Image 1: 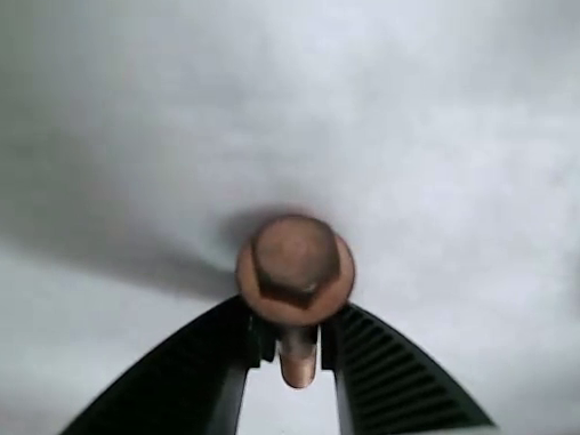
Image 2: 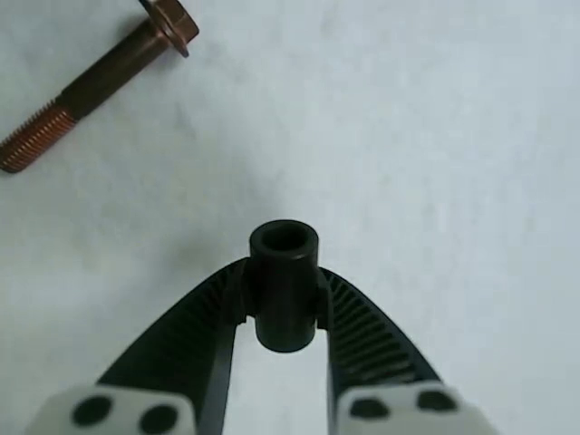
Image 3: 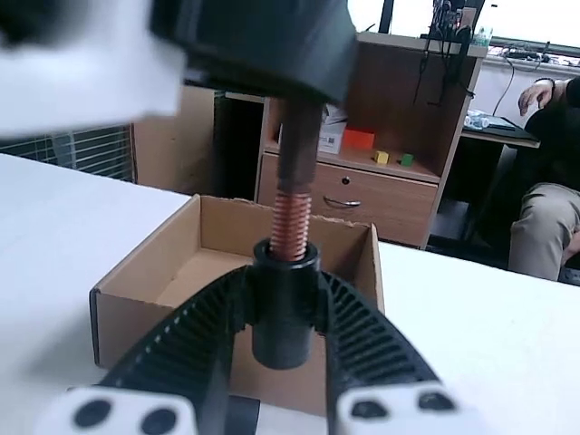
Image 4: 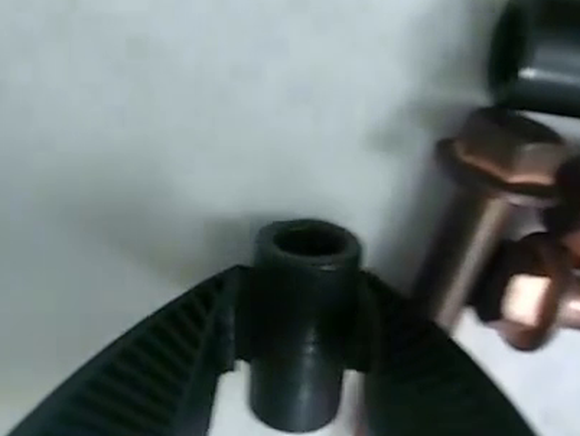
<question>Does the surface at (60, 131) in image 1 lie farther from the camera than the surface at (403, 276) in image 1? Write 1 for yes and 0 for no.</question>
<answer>0</answer>
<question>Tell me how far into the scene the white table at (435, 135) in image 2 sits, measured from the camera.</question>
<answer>16 centimeters</answer>
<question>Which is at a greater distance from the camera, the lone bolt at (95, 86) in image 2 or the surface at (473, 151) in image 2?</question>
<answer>the surface at (473, 151) in image 2</answer>
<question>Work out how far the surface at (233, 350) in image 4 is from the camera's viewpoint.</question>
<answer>12 centimeters</answer>
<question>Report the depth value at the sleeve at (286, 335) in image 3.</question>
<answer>13 centimeters</answer>
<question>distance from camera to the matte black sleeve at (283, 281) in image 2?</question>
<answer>11 centimeters</answer>
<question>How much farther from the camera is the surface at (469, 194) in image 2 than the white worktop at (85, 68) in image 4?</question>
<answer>5 centimeters</answer>
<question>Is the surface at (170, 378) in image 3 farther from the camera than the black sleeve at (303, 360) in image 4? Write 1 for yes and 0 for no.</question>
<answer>0</answer>
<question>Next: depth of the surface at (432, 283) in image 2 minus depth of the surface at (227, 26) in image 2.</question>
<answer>3 centimeters</answer>
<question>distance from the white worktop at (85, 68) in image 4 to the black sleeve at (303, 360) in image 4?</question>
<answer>7 centimeters</answer>
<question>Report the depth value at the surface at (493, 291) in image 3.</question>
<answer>34 centimeters</answer>
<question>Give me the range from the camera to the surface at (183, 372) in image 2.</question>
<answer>8 centimeters</answer>
